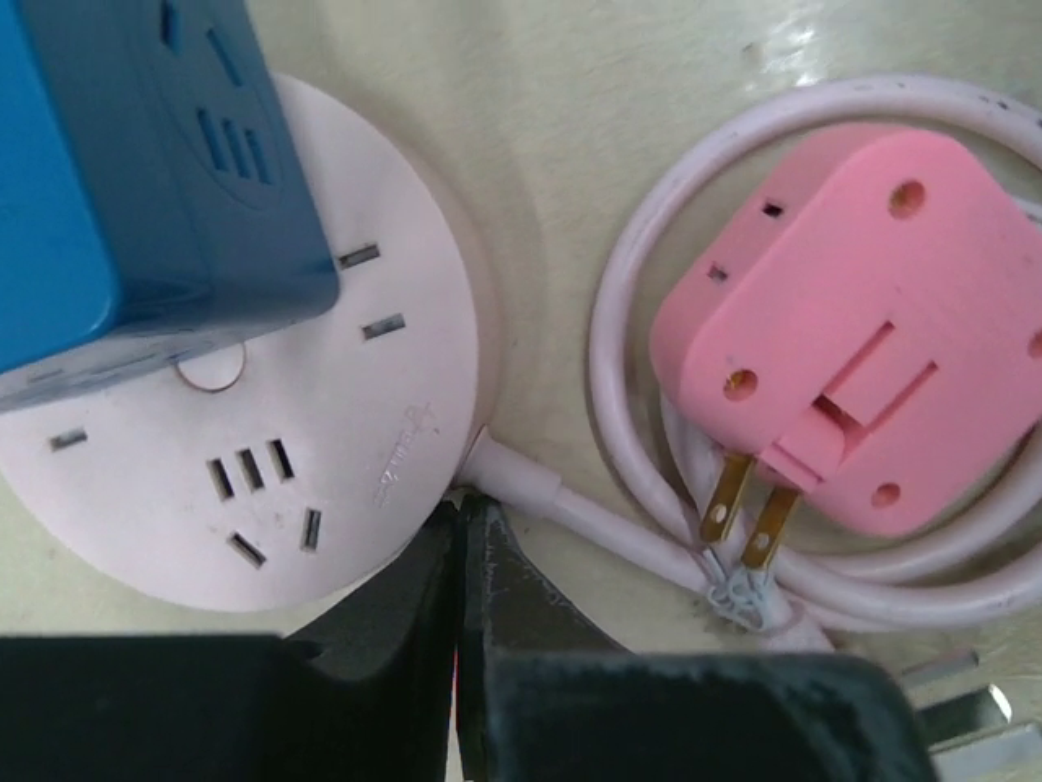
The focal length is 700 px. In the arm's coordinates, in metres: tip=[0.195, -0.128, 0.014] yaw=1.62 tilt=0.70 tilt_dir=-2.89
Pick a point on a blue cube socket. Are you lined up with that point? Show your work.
Blue cube socket: pixel (64, 224)
Spot straight below the gripper: (478, 502)
Gap right in the picture ≈ -0.020 m
Gap up in the picture ≈ 0.052 m
Picture right, in the arm's axes = (cos(yaw), sin(yaw)) = (cos(1.62), sin(1.62)) = (-0.049, 0.999)
Picture up, in the arm's axes = (-sin(yaw), cos(yaw)) = (-0.999, -0.049)
Move = gap right * picture right + gap up * picture up = -0.020 * (-0.049, 0.999) + 0.052 * (-0.999, -0.049) = (-0.051, -0.023) m
Goal = tip + move = (0.195, -0.128) + (-0.051, -0.023) = (0.144, -0.151) m
Distance to move = sqrt((-0.051)^2 + (-0.023)^2) = 0.056 m
Lined up (within 0.02 m)? 0.056 >= 0.02, so no
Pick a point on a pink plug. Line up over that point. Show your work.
Pink plug: pixel (875, 329)
Spot straight below the gripper: (478, 502)
Gap right in the picture ≈ 0.070 m
Gap up in the picture ≈ 0.041 m
Picture right, in the arm's axes = (cos(yaw), sin(yaw)) = (cos(1.62), sin(1.62)) = (-0.049, 0.999)
Picture up, in the arm's axes = (-sin(yaw), cos(yaw)) = (-0.999, -0.049)
Move = gap right * picture right + gap up * picture up = 0.070 * (-0.049, 0.999) + 0.041 * (-0.999, -0.049) = (-0.044, 0.068) m
Goal = tip + move = (0.195, -0.128) + (-0.044, 0.068) = (0.151, -0.060) m
Distance to move = sqrt((-0.044)^2 + 0.068^2) = 0.081 m
Lined up before the move (within 0.02 m)? 0.081 >= 0.02, so no
